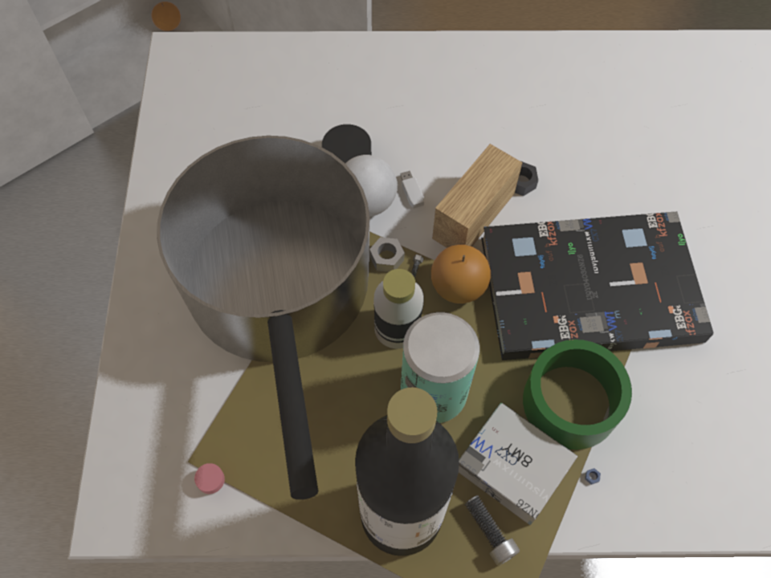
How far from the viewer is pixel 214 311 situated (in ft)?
2.411

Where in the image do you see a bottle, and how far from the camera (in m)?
(397,307), 0.766 m

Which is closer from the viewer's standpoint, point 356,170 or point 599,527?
point 599,527

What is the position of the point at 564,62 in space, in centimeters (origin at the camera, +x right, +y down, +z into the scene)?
(22.1, -28.1, 101.4)

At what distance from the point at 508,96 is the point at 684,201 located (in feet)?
0.788

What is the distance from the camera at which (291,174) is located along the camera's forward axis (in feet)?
2.844

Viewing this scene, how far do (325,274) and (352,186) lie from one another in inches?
4.37

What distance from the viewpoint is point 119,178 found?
6.147 feet

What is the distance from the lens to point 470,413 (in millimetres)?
807

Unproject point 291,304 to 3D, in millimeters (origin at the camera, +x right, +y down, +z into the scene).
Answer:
(-98, 16, 855)

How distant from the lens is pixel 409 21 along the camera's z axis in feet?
6.874

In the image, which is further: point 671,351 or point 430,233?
point 430,233

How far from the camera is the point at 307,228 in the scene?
35.31 inches

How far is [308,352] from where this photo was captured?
827mm

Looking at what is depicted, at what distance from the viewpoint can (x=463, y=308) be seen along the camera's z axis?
858mm

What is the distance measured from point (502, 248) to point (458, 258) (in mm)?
66

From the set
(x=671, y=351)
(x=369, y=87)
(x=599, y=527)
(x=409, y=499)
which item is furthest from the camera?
(x=369, y=87)

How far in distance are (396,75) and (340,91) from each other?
2.86 inches
